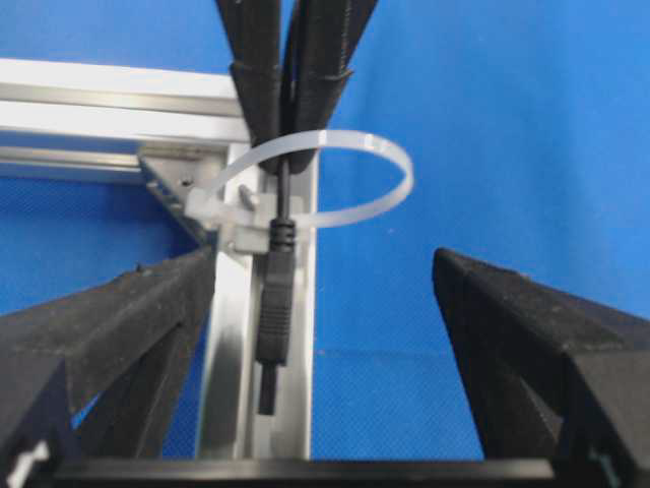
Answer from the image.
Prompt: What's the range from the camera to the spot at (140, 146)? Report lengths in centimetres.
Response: The camera is separated from the spot at (140, 146) by 20.7 cm.

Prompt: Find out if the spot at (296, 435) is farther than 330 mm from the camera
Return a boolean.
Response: false

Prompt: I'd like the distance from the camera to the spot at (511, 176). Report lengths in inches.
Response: The z-distance from the camera to the spot at (511, 176) is 9.7 in.

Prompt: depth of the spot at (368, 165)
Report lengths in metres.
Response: Relative to the camera, the spot at (368, 165) sits at a depth of 0.241 m.

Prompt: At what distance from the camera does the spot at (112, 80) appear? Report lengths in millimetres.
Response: Seen from the camera, the spot at (112, 80) lies at a depth of 213 mm.

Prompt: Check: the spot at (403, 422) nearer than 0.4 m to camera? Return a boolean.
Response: true

